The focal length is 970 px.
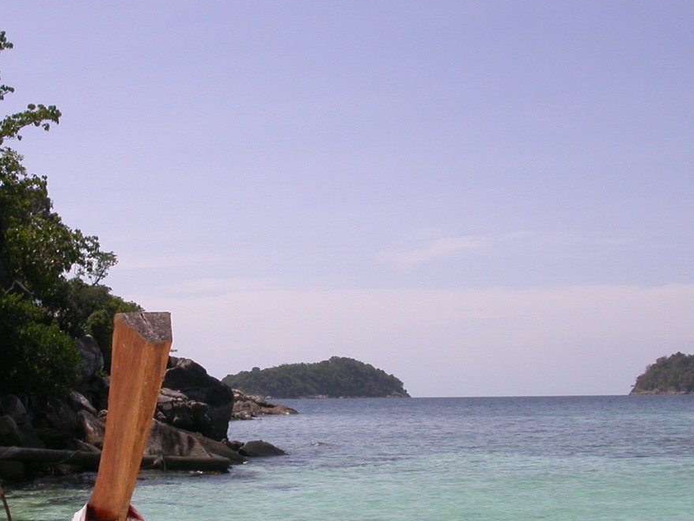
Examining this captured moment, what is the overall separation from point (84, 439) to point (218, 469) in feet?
11.9

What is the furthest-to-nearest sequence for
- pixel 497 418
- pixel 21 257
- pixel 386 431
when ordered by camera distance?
pixel 497 418
pixel 386 431
pixel 21 257

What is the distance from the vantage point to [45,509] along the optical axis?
16664mm

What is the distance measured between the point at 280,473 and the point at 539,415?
5670cm

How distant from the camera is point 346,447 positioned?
3821cm

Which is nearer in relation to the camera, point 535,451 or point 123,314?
point 123,314

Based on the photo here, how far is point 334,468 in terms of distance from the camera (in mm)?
27773

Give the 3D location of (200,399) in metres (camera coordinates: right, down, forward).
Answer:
(-4.82, 4.58, 31.31)

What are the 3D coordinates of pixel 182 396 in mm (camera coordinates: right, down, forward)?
(-5138, 4236, 29634)

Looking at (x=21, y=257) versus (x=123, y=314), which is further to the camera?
(x=21, y=257)

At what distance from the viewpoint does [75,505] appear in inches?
672

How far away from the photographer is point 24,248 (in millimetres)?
29236

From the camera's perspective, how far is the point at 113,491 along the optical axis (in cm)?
479

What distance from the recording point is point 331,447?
3826cm

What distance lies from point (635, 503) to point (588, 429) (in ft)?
109

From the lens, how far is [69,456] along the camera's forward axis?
21978mm

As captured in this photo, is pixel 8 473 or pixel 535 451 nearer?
pixel 8 473

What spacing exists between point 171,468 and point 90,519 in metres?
20.4

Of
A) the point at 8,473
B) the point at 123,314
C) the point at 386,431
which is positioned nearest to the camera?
the point at 123,314

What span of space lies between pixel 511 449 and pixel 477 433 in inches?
536

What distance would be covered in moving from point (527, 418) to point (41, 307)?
164 ft

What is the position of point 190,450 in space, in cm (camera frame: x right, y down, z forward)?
(-426, 515, 2573)

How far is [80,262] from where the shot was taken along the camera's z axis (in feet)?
113
